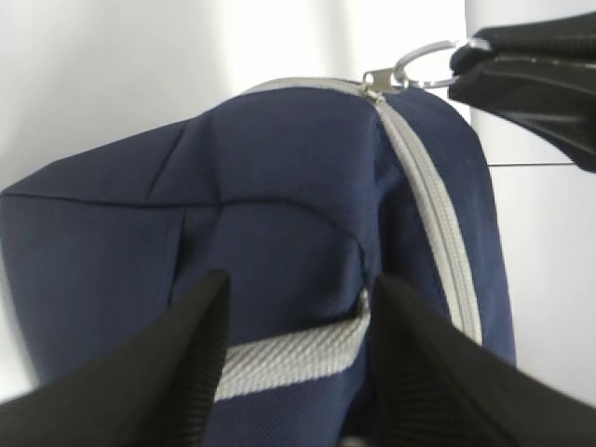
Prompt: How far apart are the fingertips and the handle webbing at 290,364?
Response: 1.3 cm

